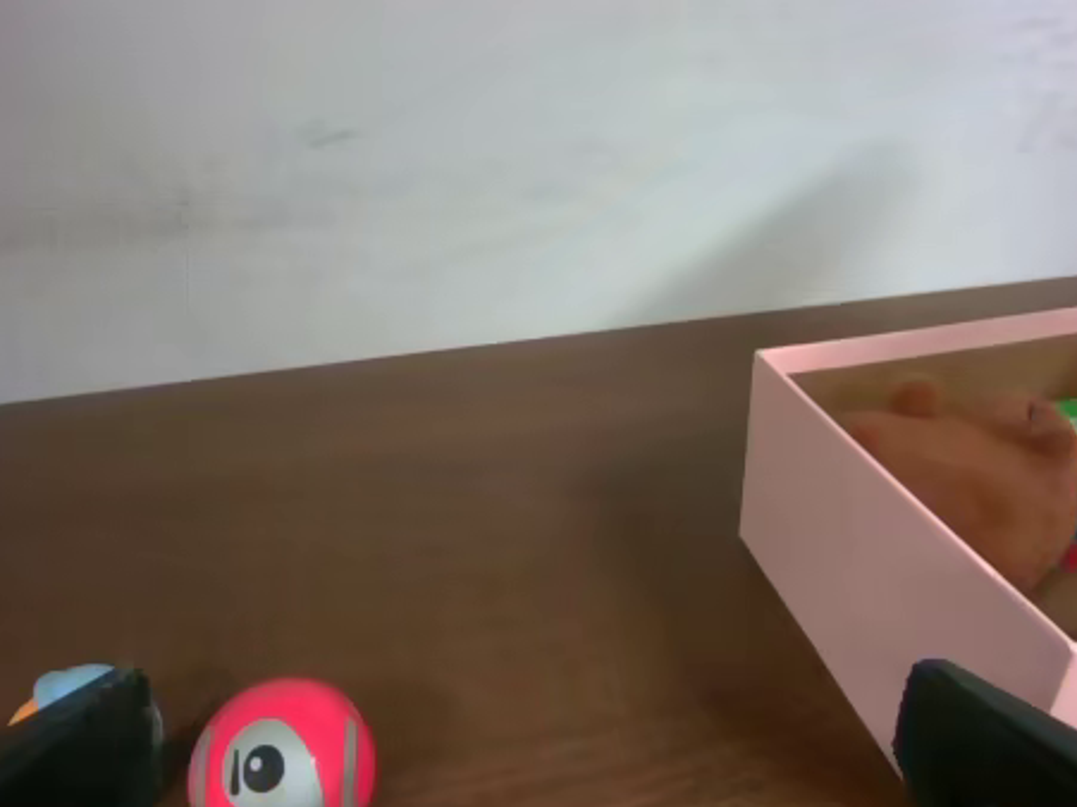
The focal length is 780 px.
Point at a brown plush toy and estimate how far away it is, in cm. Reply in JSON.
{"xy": [982, 454], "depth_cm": 29.8}
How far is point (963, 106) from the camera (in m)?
0.601
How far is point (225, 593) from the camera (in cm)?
38.3
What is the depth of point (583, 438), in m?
0.489
